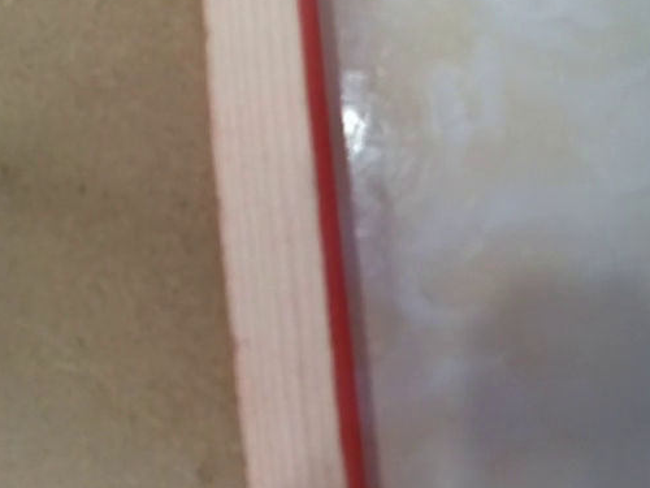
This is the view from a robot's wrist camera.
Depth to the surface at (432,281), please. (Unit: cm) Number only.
10.9
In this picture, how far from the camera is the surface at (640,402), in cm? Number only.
10.4
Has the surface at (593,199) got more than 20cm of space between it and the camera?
No.
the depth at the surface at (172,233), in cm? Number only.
11.6
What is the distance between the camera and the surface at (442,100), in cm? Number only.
10.9
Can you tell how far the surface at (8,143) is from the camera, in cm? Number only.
12.2
